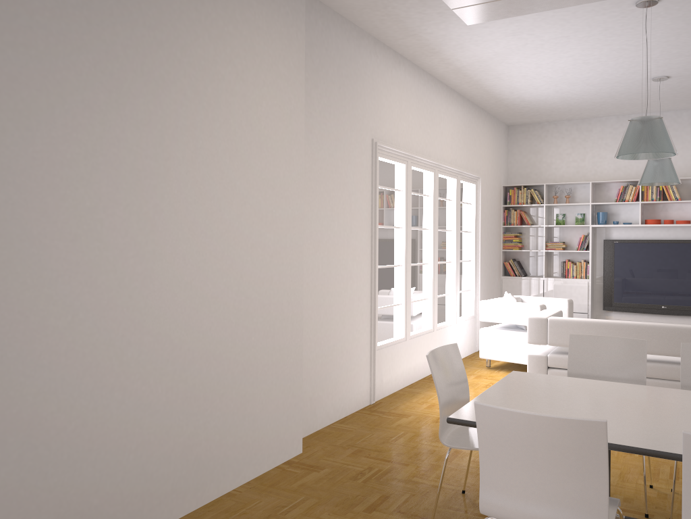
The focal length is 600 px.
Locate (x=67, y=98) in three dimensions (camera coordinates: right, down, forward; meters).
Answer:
(-1.26, -0.67, 2.71)

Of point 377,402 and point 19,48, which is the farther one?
point 377,402

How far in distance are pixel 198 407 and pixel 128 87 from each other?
5.90 feet

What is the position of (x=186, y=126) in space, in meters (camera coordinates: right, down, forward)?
(-0.89, -0.67, 3.34)

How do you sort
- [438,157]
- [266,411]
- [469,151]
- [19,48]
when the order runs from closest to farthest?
[19,48], [266,411], [438,157], [469,151]

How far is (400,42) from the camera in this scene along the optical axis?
19.3ft

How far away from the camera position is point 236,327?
373 cm

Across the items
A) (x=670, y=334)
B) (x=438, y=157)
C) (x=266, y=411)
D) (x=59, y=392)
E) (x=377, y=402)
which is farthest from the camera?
(x=438, y=157)

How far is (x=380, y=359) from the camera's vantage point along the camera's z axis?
588 cm

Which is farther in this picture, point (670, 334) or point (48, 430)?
point (670, 334)

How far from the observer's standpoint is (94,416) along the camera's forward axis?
284 cm

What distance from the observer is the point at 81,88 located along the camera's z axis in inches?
109

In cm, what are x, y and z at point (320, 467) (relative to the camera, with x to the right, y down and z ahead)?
(-17, 151, 408)

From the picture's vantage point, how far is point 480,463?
2.37 meters

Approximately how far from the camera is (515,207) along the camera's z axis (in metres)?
9.77

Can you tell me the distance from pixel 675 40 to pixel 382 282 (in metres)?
3.65

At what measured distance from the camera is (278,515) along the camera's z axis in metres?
3.36

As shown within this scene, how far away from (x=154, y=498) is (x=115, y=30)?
2.40 metres

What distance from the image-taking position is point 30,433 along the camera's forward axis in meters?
2.56

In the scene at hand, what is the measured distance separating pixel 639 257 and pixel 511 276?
187cm

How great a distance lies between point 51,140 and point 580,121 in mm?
8520

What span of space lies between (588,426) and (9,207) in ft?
7.90

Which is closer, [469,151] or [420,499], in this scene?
[420,499]
